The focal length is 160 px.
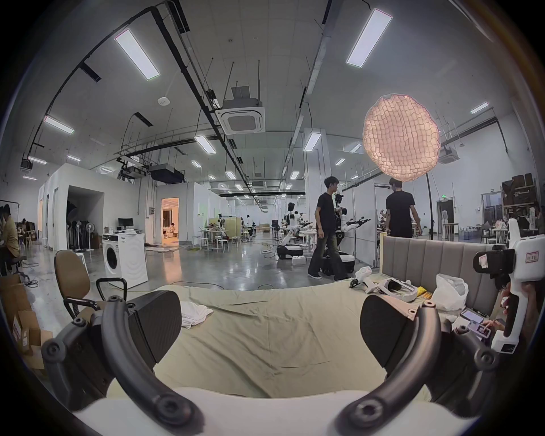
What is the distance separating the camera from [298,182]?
838.7cm

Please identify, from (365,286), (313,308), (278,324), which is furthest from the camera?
(365,286)

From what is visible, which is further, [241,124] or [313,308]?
[241,124]

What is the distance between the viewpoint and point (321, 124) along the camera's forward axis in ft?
19.35

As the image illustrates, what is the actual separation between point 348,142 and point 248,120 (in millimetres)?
6071

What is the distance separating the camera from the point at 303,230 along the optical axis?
4.25 metres

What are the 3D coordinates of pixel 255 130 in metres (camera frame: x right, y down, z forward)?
(-0.411, -2.145, 3.539)

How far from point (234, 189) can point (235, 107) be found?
227.43 inches

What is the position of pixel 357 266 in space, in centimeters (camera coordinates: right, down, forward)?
(182.4, 102.3, 306.6)

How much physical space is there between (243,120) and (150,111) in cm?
436.0

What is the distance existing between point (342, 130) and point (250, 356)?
26.145 ft

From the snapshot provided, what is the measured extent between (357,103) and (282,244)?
5.49 metres

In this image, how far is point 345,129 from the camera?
6.01 metres

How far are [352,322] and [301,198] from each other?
7983 mm

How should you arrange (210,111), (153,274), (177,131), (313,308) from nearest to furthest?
(313,308)
(153,274)
(210,111)
(177,131)

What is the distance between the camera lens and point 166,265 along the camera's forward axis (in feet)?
11.12

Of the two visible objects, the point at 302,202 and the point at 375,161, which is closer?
the point at 375,161

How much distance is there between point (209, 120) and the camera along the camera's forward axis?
11.066 ft

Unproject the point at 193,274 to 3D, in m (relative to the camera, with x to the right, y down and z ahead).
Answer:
(-1.632, 1.143, 2.919)

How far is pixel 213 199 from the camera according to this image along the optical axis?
7726 mm

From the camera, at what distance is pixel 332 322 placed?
26.27 inches

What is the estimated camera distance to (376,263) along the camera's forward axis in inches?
105.19
